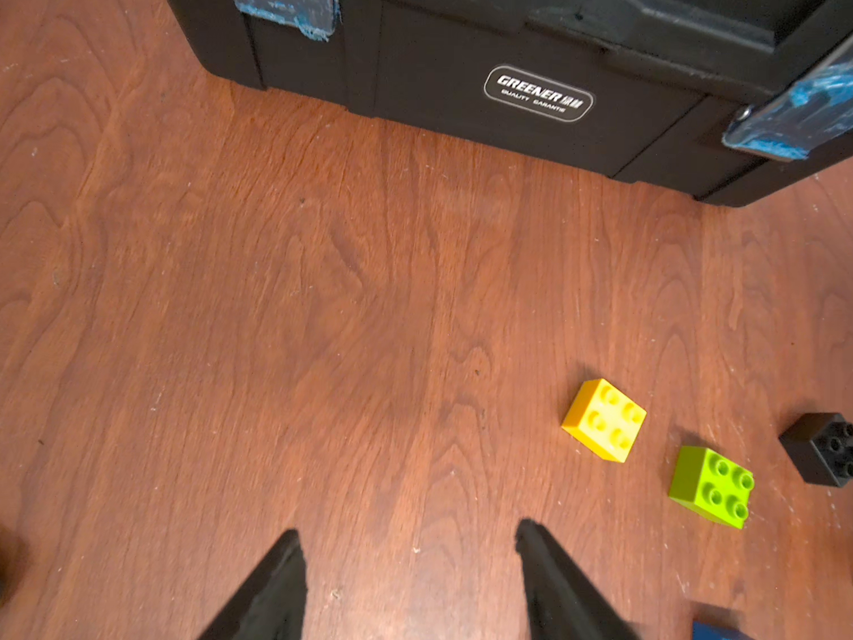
Q: how far to strafe and how far to raise or lower to aim at the big black toolbox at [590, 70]
No need to be exact.
A: right by 0.08 meters, up by 0.10 meters
Q: Relative to my gripper, is the lime green brick at [714, 483] on the left or the right?
A: right
Q: Estimate depth: the lime green brick at [714, 483]. No need to be exact.
A: ~0.22 meters
Q: In the direction the gripper is pointing, how far off is the big black toolbox? No need to be exact.
A: ~0.15 meters
